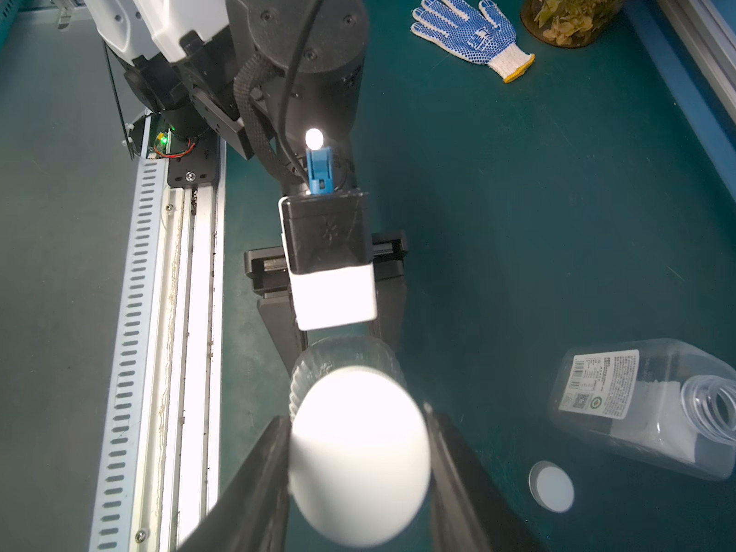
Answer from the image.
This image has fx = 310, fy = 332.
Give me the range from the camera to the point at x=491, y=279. Roughly 0.418 metres.
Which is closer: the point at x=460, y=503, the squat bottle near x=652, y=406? The point at x=460, y=503.
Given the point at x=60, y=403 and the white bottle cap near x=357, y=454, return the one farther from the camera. The point at x=60, y=403.
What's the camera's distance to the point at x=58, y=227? Roughly 0.411 metres.
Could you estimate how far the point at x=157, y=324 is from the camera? Roughly 0.381 metres.
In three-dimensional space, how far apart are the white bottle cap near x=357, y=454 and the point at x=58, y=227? Roughly 0.558 metres.
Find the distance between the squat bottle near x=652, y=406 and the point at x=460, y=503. Roughly 0.275 metres.
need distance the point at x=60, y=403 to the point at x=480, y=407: Roughly 0.493 metres.
